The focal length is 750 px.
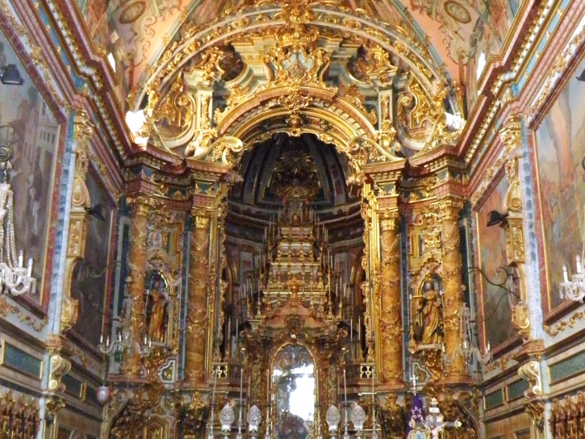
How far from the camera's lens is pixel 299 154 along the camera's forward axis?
68.5 ft

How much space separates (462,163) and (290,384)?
21.5 ft

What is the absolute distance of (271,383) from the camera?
17706 mm

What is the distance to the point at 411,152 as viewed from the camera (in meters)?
18.2

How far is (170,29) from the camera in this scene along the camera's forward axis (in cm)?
1756

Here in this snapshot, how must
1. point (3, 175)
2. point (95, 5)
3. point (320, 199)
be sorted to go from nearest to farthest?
point (3, 175), point (95, 5), point (320, 199)

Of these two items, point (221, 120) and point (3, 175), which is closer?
point (3, 175)

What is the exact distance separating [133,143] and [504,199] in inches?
322

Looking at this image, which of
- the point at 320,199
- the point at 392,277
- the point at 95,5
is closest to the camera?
the point at 95,5

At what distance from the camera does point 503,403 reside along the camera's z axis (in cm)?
1385

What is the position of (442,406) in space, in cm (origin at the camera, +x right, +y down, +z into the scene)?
(306, 381, 1523)

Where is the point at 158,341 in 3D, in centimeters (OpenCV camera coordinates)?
(-291, 266, 1625)

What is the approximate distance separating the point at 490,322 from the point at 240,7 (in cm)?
940

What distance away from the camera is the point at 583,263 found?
8188mm

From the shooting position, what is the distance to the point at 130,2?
16.1m

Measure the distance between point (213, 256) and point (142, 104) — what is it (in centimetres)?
395

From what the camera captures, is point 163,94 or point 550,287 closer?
point 550,287

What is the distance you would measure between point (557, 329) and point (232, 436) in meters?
8.68

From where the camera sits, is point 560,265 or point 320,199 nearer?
point 560,265

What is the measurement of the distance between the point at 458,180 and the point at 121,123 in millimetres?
7546

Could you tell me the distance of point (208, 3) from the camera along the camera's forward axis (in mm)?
17760

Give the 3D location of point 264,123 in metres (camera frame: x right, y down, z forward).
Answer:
(-0.71, -2.42, 18.71)

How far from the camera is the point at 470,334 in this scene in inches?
620
